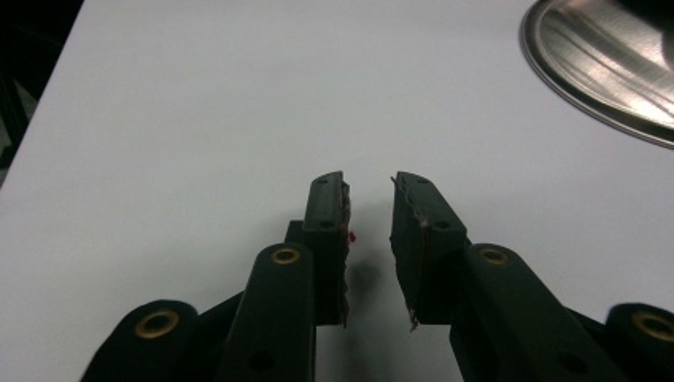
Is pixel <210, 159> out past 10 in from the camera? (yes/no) No
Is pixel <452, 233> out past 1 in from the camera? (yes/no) Yes
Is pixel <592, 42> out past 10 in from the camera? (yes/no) No
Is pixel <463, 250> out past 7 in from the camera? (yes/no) No
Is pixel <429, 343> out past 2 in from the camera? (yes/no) Yes
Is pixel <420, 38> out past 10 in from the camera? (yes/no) No
